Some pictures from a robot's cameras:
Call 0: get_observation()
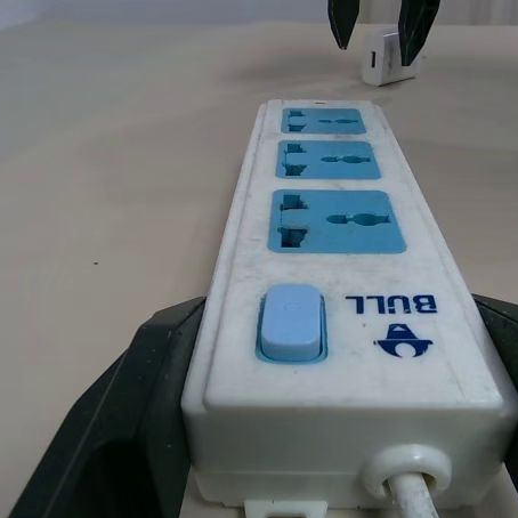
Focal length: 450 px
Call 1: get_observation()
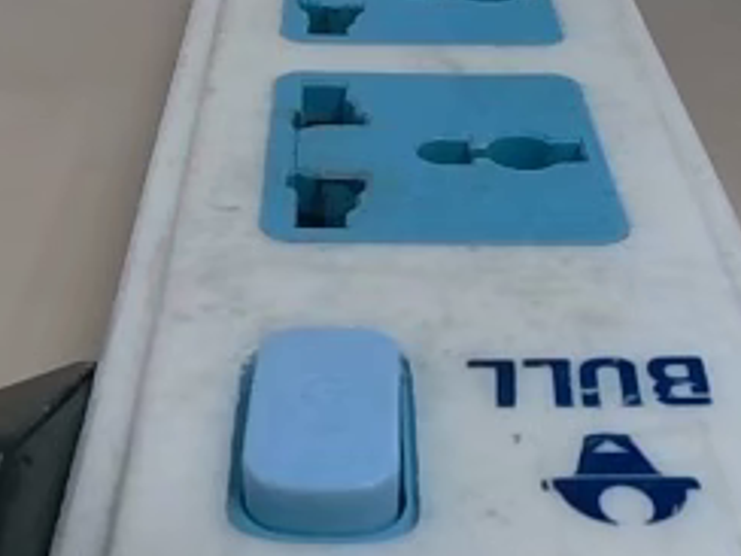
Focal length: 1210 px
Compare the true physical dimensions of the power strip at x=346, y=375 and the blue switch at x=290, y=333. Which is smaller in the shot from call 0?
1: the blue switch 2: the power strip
1
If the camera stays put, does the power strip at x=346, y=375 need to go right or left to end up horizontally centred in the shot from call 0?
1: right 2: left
2
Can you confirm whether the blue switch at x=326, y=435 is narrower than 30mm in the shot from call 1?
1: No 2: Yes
2
